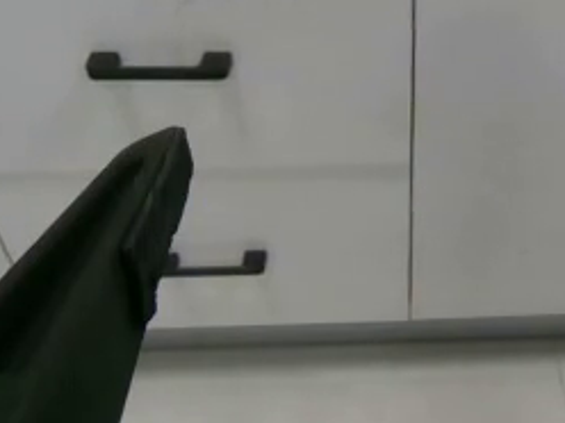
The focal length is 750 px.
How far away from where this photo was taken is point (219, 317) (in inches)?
31.04

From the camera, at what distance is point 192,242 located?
2.349 ft

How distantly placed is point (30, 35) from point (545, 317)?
589 millimetres

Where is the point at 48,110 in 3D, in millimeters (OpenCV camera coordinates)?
(-179, -80, 632)

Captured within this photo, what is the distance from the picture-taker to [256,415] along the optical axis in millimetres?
839

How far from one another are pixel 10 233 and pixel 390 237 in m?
0.338

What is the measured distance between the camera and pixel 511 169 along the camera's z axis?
24.92 inches

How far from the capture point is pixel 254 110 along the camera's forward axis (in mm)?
613

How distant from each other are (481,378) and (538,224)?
240mm

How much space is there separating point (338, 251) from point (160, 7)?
27.7cm

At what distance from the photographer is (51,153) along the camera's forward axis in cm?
66.0

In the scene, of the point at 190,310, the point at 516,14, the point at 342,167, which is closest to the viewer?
the point at 516,14

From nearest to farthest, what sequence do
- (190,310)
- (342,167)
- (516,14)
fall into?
(516,14), (342,167), (190,310)

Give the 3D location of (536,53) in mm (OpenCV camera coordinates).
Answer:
(195, -122, 556)

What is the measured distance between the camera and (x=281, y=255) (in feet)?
2.377

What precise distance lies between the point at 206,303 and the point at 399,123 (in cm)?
28.7

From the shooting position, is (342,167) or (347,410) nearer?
(342,167)

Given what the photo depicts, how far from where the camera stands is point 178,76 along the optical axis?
57.0 cm

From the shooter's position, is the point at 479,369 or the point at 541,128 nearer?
the point at 541,128

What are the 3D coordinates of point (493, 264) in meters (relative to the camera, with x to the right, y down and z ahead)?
(0.205, 0.053, 0.714)

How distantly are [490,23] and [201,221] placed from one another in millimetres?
311

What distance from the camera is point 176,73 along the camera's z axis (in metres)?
0.570

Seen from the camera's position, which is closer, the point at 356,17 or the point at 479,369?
the point at 356,17
